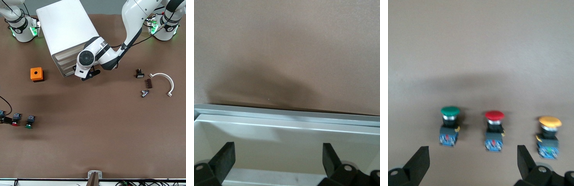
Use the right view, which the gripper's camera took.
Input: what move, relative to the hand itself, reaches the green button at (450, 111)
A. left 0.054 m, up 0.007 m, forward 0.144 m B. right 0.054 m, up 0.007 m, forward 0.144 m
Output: A
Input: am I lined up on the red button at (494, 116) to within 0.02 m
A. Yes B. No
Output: B
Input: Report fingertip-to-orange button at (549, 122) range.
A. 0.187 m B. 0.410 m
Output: A
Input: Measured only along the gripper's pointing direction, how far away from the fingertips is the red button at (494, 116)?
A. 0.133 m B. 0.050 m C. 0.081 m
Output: A
